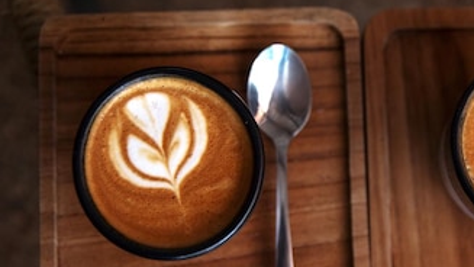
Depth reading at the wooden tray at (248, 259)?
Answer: 54.4 centimeters
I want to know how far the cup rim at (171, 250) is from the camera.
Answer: 49.9 centimeters
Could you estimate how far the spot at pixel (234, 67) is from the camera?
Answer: 55.1 centimeters
